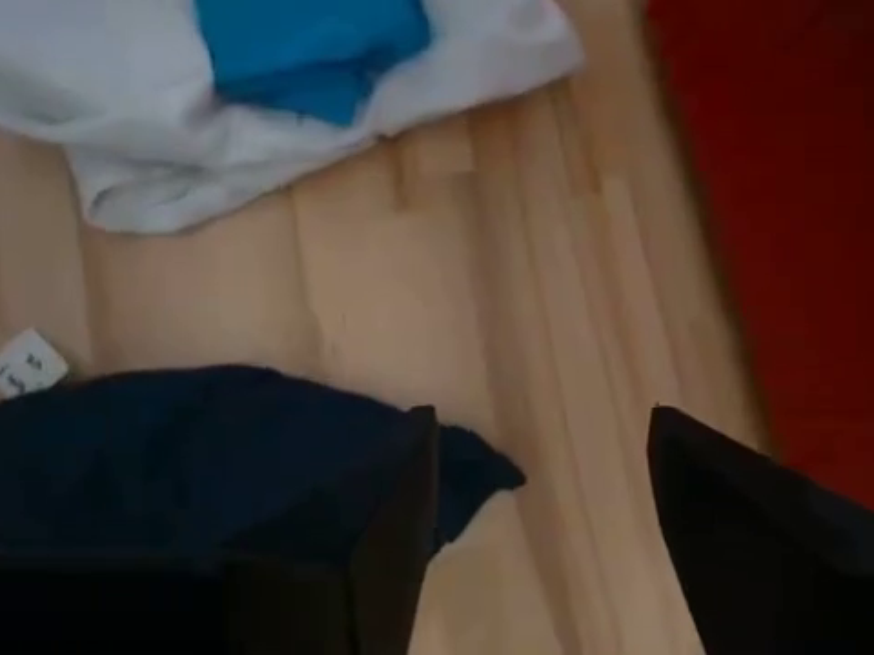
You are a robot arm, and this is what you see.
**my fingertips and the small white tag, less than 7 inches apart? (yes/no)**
No

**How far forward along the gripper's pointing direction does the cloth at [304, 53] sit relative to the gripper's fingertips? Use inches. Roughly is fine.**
11

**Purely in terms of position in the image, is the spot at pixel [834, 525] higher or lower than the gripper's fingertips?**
Lower

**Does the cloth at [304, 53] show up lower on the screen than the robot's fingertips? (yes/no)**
No

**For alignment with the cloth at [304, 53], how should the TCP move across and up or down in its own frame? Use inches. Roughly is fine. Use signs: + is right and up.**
[-5, 3]

